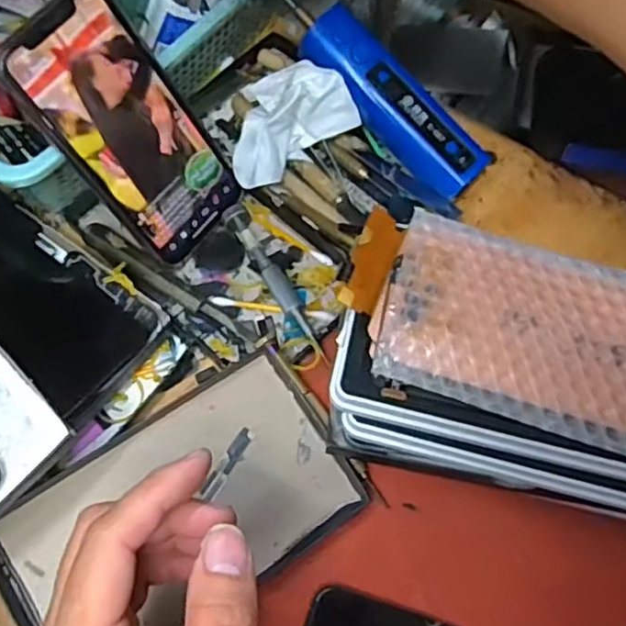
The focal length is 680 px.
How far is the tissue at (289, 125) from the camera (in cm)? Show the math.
Edge pixels: (231, 168), (347, 86)
Actual size: about 8.6 cm
Apparent size = sqrt((347 - 231)^2 + (168 - 86)^2) = 142 px
Distance from the camera = focal length * actual size / apparent size = 680 * 8.6 / 142 = 41.2 cm
